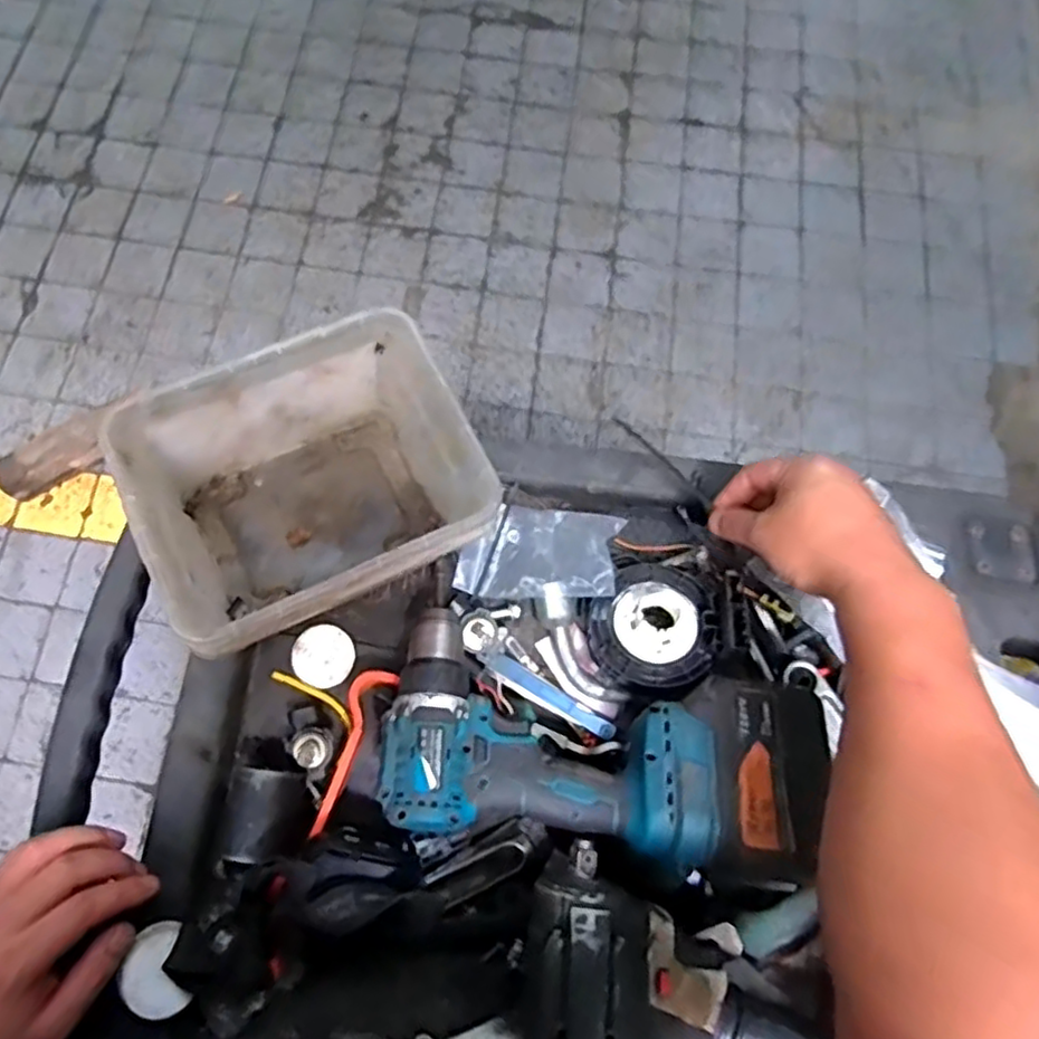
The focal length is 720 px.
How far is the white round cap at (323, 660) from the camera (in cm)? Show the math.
Edges: (323, 623), (323, 690)
True size parallel to the image plane ~ 5.0 cm
Size in pixels = 690 - 623 = 67 px
Depth = focal length * true size / size in pixels = 720 * 5.0 / 67 = 53.7 cm
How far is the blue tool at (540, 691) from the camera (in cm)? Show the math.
Edges: (483, 657), (613, 737)
True size parallel to the image plane ~ 10.9 cm
Size in pixels = sqrt((613 - 483)**2 + (737 - 657)**2) = 153 px
Depth = focal length * true size / size in pixels = 720 * 10.9 / 153 = 51.3 cm
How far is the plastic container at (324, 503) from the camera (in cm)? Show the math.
Edges: (136, 545), (460, 404)
True size parallel to the image plane ~ 23.4 cm
Size in pixels = sqrt((460 - 136)**2 + (545 - 404)**2) = 353 px
Depth = focal length * true size / size in pixels = 720 * 23.4 / 353 = 47.7 cm
